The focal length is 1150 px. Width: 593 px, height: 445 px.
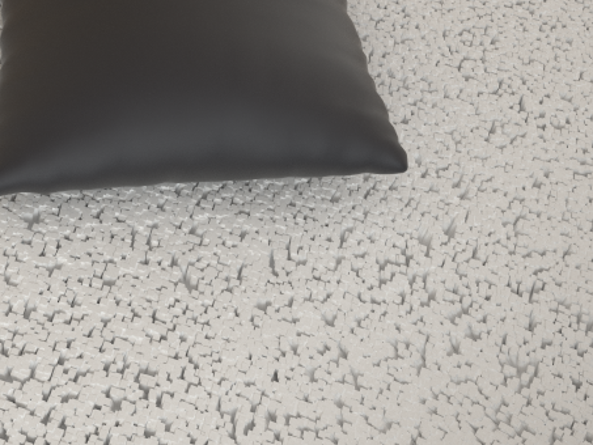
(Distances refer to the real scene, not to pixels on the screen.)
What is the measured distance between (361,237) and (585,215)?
1.15 ft

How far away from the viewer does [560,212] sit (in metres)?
1.76

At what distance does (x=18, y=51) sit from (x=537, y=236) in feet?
2.57

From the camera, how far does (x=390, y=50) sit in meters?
1.88

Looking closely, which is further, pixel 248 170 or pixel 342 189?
pixel 342 189

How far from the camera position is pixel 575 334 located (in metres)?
1.64

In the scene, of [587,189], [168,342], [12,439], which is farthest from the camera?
[587,189]

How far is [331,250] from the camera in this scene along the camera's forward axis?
5.35 feet

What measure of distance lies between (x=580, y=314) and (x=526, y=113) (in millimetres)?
351

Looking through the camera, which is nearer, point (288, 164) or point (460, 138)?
point (288, 164)

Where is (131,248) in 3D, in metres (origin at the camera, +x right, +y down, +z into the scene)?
(-0.22, 0.03, 1.56)

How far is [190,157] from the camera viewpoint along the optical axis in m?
1.55

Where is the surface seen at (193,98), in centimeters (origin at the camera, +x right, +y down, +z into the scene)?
(-14, -16, 154)

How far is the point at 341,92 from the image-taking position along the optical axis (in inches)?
62.9

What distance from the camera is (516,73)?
6.27ft

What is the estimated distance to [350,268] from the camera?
1.62 meters

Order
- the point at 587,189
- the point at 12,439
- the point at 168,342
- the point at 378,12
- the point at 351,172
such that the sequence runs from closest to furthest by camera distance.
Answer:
the point at 12,439 < the point at 168,342 < the point at 351,172 < the point at 587,189 < the point at 378,12

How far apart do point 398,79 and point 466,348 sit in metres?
0.46

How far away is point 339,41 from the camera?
1.65 meters

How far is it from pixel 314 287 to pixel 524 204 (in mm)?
364

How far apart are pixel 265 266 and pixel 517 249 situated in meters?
0.37

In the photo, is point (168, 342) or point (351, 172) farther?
point (351, 172)

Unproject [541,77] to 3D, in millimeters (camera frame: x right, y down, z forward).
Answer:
(399, -236, 1917)
